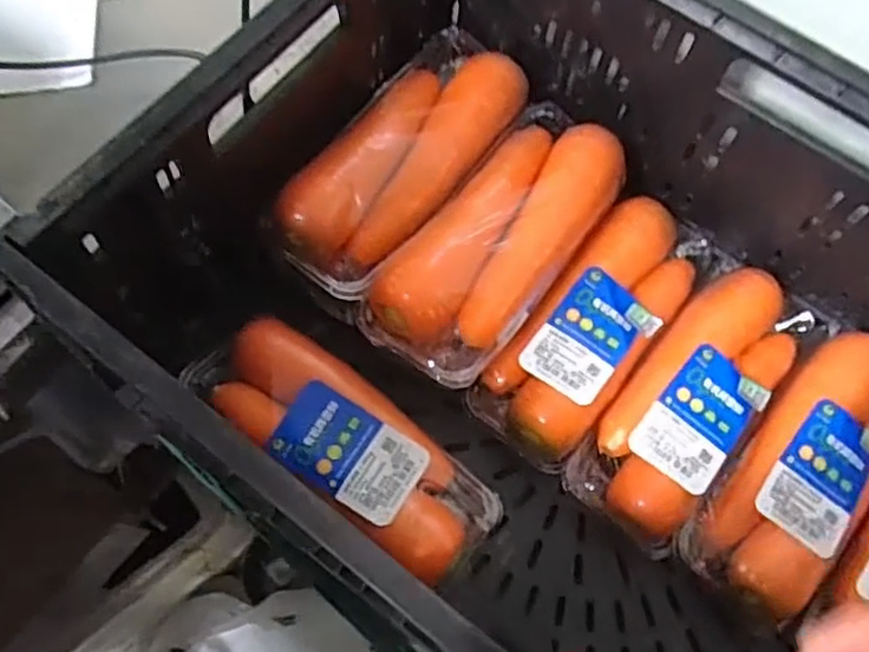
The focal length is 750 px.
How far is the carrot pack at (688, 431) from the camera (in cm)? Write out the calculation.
Edges: (779, 285), (609, 521)
Actual span ≈ 21.5 cm
Span in pixels = √((779 − 609)² + (521 − 285)²) = 291 px
Depth = focal length × actual span / span in pixels = 750 × 21.5 / 291 = 55.4 cm
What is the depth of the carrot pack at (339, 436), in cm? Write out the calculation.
Edges: (236, 337), (480, 541)
Actual span ≈ 22.3 cm
Span in pixels = √((480 − 236)² + (541 − 337)²) = 318 px
Depth = focal length × actual span / span in pixels = 750 × 22.3 / 318 = 52.6 cm
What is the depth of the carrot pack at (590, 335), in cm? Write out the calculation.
Edges: (675, 220), (501, 440)
Actual span ≈ 21.4 cm
Span in pixels = √((675 − 501)² + (440 − 220)²) = 280 px
Depth = focal length × actual span / span in pixels = 750 × 21.4 / 280 = 57.3 cm
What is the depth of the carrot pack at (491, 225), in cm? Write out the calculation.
Edges: (593, 124), (404, 359)
Actual span ≈ 21.6 cm
Span in pixels = √((593 − 404)² + (359 − 124)²) = 302 px
Depth = focal length × actual span / span in pixels = 750 × 21.6 / 302 = 53.6 cm
